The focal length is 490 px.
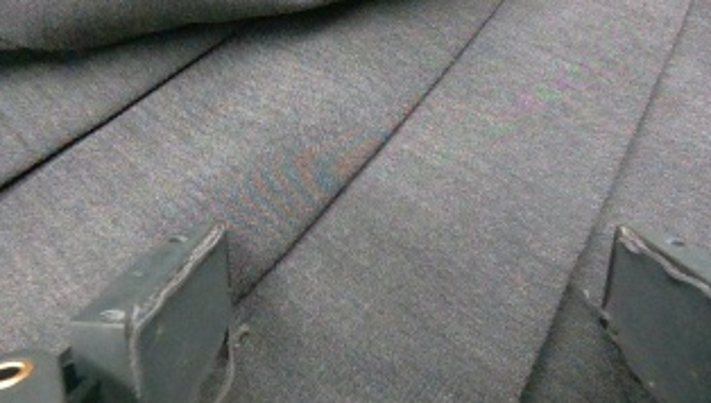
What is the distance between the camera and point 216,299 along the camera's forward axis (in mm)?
81

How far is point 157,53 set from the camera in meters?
0.140

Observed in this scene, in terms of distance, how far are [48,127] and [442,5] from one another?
11.3 cm

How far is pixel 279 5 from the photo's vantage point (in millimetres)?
142

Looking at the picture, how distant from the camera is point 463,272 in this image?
10.2 cm

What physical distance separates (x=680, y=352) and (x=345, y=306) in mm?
58

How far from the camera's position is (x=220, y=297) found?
8.3 cm

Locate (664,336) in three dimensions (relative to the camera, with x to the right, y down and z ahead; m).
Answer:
(0.045, 0.020, 0.069)

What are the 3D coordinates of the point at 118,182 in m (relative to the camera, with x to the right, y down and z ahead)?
(-0.051, -0.004, 0.107)

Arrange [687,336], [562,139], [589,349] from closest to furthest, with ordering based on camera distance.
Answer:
[687,336] < [589,349] < [562,139]

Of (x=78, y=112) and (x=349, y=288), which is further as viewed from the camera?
(x=78, y=112)

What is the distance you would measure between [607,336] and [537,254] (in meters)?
0.021

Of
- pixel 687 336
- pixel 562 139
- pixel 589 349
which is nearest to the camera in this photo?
pixel 687 336

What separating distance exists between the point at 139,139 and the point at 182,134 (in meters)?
0.010

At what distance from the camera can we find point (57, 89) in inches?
5.34

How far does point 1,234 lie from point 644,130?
0.484 ft

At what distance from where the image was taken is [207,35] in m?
0.145

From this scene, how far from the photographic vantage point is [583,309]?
9.7 cm

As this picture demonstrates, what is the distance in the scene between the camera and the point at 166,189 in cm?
10.6

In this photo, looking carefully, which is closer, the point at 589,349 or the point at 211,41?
the point at 589,349

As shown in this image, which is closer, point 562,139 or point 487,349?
point 487,349

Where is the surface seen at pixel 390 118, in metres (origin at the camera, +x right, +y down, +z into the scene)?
(0.009, -0.021, 0.127)

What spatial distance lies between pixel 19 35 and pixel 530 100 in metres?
0.139
